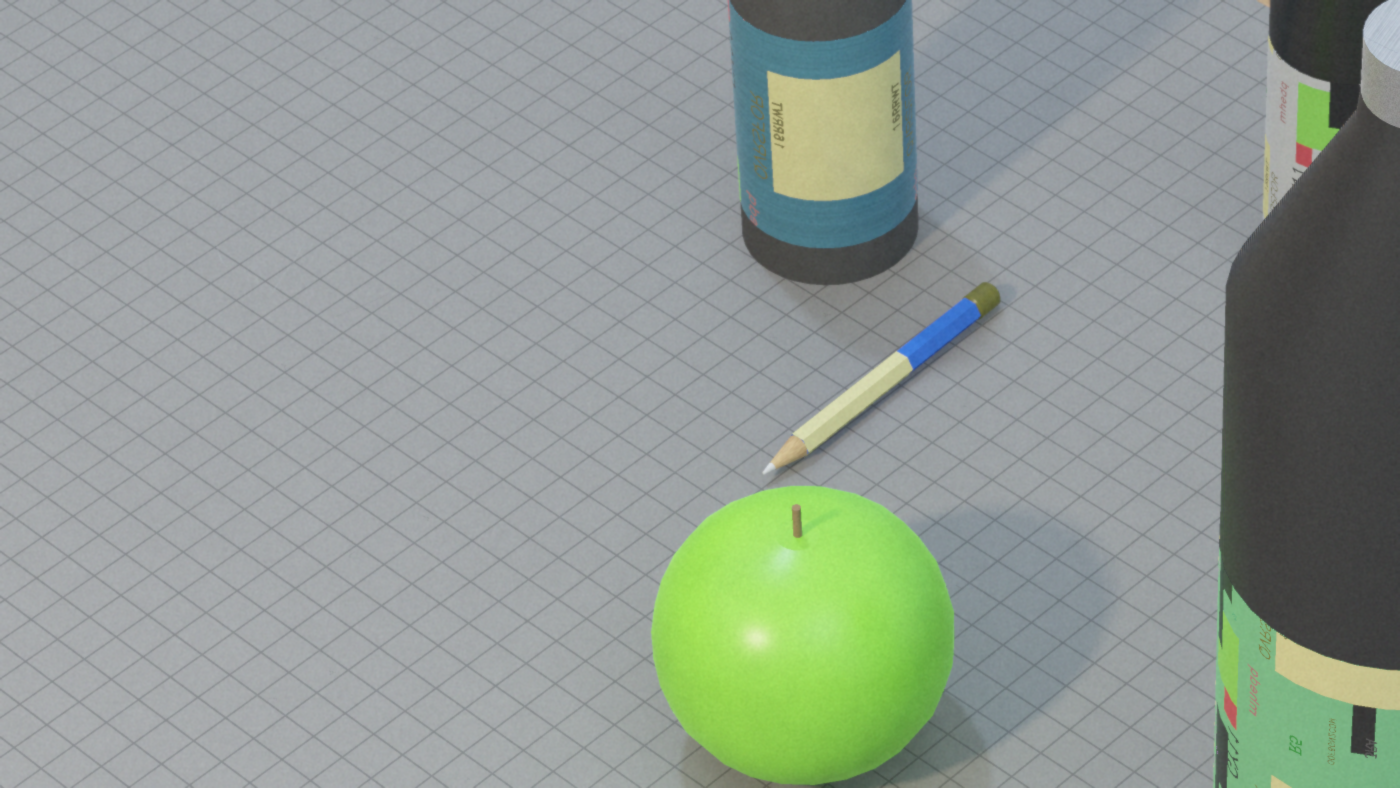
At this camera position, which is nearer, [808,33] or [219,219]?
[808,33]

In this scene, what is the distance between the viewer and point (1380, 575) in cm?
117.3

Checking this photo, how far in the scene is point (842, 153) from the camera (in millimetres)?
1503

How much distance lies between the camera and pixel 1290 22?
145.8 cm

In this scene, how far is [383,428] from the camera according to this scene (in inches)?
59.09

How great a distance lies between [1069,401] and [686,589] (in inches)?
7.32

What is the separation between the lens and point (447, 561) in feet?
4.78

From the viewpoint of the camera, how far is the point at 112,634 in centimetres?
144.4

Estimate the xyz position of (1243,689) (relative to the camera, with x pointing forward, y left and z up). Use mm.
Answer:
(1231, -132, -72)

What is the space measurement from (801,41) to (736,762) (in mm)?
231

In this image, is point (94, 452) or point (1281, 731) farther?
point (94, 452)

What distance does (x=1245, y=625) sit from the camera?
121.6 cm

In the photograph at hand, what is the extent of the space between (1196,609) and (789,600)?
14.7cm

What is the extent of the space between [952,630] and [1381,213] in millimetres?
272

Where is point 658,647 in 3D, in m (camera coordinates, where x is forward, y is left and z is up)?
(1.365, 0.011, -0.068)

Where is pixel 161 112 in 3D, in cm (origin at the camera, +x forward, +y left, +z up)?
(161.5, 17.1, 8.9)

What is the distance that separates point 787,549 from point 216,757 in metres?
0.18

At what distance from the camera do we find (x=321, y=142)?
1600 millimetres

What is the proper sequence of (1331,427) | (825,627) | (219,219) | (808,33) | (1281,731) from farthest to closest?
(219,219), (808,33), (825,627), (1281,731), (1331,427)

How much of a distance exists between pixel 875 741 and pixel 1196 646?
0.12 meters

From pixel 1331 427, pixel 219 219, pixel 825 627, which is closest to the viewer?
pixel 1331 427

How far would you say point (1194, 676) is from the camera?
1409 millimetres

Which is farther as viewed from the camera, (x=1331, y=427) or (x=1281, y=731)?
(x=1281, y=731)
